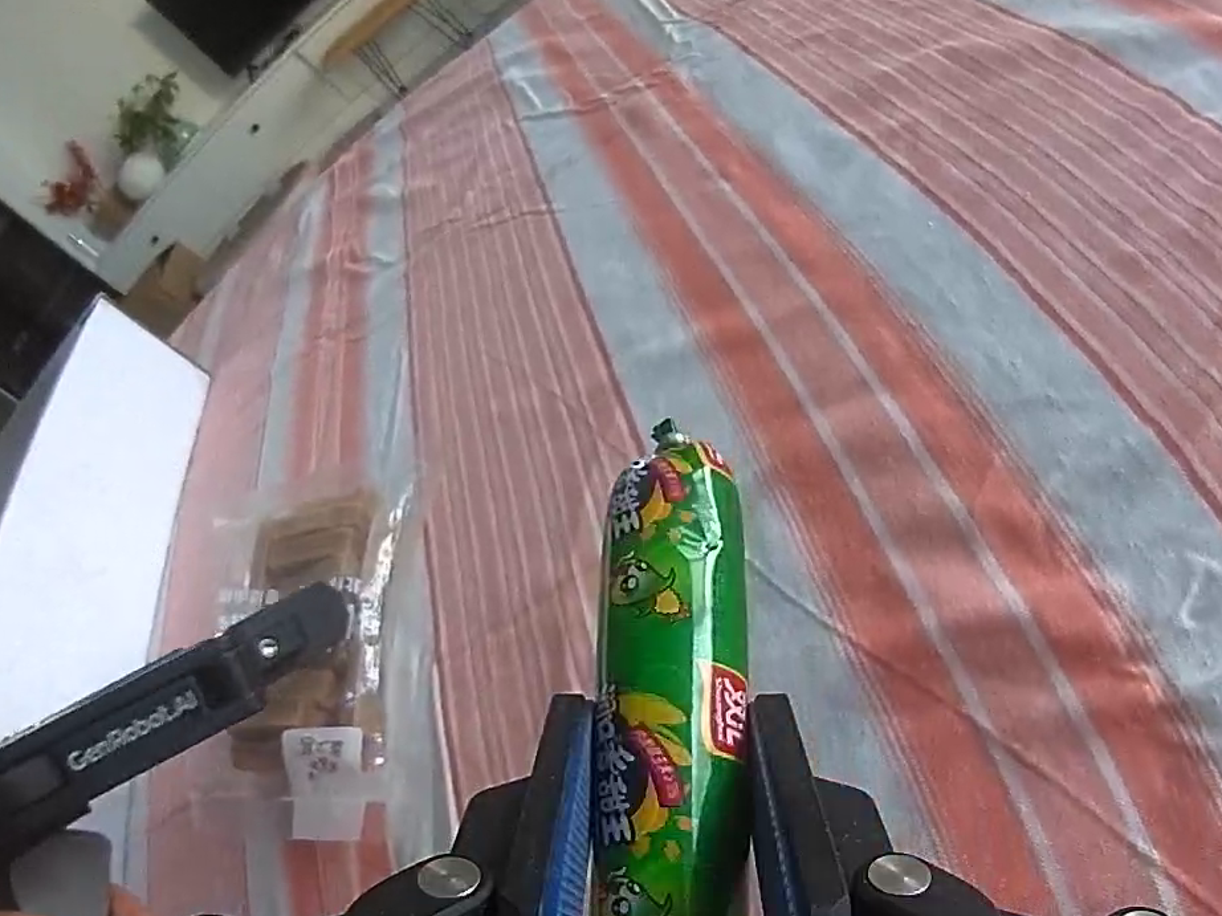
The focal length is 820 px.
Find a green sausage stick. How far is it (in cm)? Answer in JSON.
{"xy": [673, 719], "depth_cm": 10.6}
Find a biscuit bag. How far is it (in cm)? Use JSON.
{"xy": [313, 542], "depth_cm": 29.6}
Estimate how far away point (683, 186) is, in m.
0.29
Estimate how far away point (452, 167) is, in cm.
42.2
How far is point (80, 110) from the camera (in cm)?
222.2
